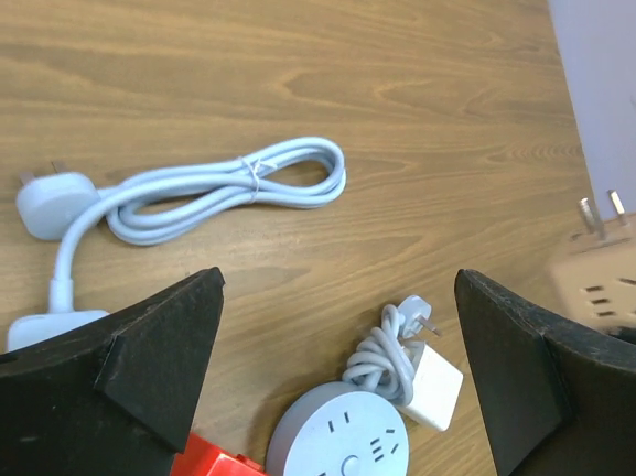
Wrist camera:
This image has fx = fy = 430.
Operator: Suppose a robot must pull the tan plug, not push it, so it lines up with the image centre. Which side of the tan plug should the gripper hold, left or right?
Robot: left
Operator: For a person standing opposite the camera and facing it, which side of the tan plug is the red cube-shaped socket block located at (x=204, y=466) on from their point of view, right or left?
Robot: right
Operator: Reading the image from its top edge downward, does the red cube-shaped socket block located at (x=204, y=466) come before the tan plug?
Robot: no
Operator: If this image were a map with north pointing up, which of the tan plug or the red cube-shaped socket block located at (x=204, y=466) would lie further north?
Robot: the tan plug
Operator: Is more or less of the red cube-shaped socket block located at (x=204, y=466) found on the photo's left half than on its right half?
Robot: more
